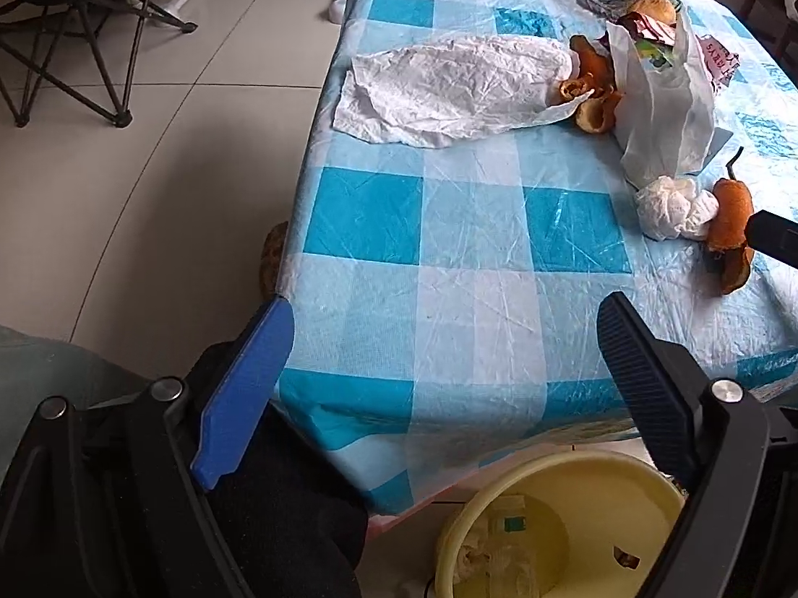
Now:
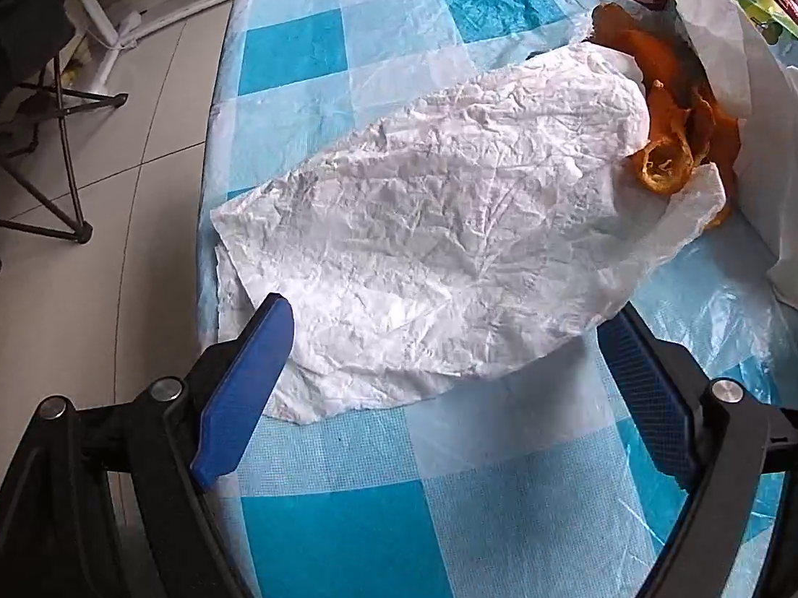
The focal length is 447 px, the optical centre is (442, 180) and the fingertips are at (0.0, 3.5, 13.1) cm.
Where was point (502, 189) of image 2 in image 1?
[497, 76]
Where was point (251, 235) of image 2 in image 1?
[370, 69]
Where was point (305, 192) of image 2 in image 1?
[407, 57]
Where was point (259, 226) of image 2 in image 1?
[377, 66]
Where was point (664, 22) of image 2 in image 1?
[607, 52]
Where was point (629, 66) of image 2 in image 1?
[572, 52]
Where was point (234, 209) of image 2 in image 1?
[365, 56]
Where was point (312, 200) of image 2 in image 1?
[410, 60]
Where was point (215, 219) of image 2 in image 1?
[353, 58]
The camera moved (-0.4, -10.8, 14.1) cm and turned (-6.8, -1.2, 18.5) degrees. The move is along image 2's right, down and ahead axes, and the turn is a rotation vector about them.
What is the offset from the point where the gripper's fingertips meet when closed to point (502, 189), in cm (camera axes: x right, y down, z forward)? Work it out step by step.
Match in image 1: (497, 76)
Lens distortion: small
With the camera's turn undone = (497, 76) rotated by (6.8, 1.2, -18.5) degrees = (463, 5)
Parallax in y = 5 - 189 = -184 px
Pixels from centre = 5 - 180 = -175 px
Depth = (focal length * move down - pixels from centre * move ahead) / parallax = (447 * (-10.8) - (-175) * 14.1) / (-184) = (-4827.6 - (-2467.5)) / (-184) = -2360.1 / (-184) = 12.8 cm
Right of the camera = (x - centre x) * depth / focal length = (502 - 442) * 12.8 / 447 = 1.7 cm
Down from the camera = (y - centre y) * depth / focal length = (189 - 180) * 12.8 / 447 = 0.3 cm
Offset = (right, down, depth) - fingertips = (1.7, 0.3, 12.8) - (0.0, 3.5, 13.1) = (1.7, -3.2, -0.3) cm
If I closed now, would that point be between the fingertips? no
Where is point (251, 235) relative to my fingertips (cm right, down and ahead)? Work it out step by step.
Match in image 1: (370, 69)
Lens distortion: small
With the camera's turn undone = (370, 69) rotated by (6.8, 1.2, -18.5) degrees = (336, 41)
Parallax in y = 41 - 235 = -194 px
Pixels from centre = 41 - 180 = -139 px
Depth = (focal length * move down - pixels from centre * move ahead) / parallax = (447 * (-10.8) - (-139) * 14.1) / (-194) = (-4827.6 - (-1959.9)) / (-194) = -2867.7 / (-194) = 14.8 cm
Right of the camera ≈ -6.8 cm
Down from the camera ≈ 2.0 cm
Offset = (right, down, depth) - fingertips = (-6.8, 2.0, 14.8) - (0.0, 3.5, 13.1) = (-6.8, -1.5, 1.7) cm
If I closed now, would that point be between the fingertips? no
